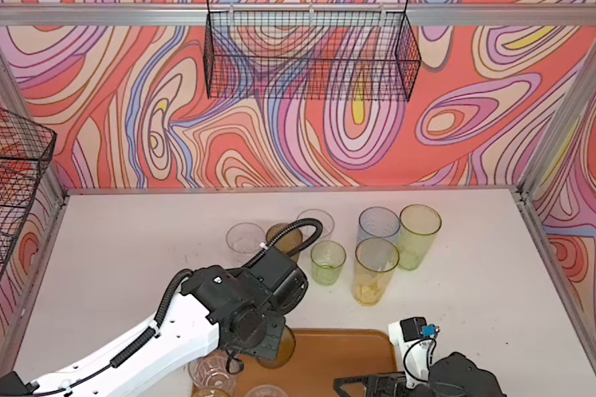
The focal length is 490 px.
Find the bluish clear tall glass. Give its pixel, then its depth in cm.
(376, 221), 101.7 cm
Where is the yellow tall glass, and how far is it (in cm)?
(374, 270), 90.9 cm
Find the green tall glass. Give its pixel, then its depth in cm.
(420, 224), 98.8 cm
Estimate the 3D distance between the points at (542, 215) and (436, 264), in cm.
36.1
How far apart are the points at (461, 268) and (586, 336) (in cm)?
28.4
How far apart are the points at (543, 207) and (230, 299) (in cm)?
100.7
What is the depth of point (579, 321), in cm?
105.0
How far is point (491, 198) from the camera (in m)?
1.25
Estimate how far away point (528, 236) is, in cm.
115.0
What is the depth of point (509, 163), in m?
1.23
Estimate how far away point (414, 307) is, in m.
1.03
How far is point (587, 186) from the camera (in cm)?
103.7
